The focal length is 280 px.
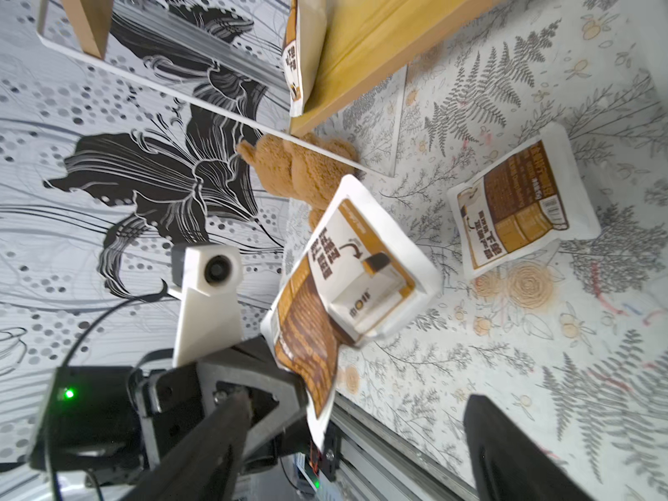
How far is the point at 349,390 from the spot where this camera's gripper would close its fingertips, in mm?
374

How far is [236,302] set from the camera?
0.225 m

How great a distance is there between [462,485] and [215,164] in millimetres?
778

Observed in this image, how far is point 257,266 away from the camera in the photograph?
803mm

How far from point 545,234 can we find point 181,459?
0.256 metres

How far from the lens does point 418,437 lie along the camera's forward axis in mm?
313

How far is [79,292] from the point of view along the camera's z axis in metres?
0.615

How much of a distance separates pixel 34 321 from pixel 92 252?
0.481ft

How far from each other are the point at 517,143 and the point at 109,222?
0.762m

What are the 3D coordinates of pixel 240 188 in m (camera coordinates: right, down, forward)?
(-0.249, -0.157, 0.787)

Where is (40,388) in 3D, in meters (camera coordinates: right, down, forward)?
(-0.556, 0.245, 0.583)

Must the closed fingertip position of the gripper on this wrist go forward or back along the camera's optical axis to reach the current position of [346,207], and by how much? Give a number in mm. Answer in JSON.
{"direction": "forward", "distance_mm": 64}

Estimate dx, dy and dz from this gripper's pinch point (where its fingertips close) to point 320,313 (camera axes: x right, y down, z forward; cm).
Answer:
(-1.4, -2.2, 4.2)

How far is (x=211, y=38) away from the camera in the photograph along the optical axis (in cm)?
73.8

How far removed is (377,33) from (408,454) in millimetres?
393

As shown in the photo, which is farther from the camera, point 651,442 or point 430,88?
point 430,88

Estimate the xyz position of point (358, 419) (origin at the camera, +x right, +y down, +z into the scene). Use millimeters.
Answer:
(38, 233, 412)

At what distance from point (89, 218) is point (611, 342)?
0.839 metres

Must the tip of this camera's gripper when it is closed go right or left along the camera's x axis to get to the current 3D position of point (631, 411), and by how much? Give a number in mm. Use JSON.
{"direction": "right", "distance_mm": 188}

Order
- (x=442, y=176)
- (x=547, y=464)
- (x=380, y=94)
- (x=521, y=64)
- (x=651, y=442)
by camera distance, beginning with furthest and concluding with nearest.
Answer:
(x=380, y=94) > (x=442, y=176) > (x=521, y=64) > (x=651, y=442) > (x=547, y=464)

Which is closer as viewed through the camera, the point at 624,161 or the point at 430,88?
the point at 624,161

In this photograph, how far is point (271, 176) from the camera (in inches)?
21.52

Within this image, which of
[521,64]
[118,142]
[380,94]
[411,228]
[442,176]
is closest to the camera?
[521,64]

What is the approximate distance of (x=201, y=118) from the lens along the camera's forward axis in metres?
0.744

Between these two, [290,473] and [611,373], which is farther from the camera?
[290,473]

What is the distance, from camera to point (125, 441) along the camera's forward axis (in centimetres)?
22.7

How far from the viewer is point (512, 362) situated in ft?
0.774
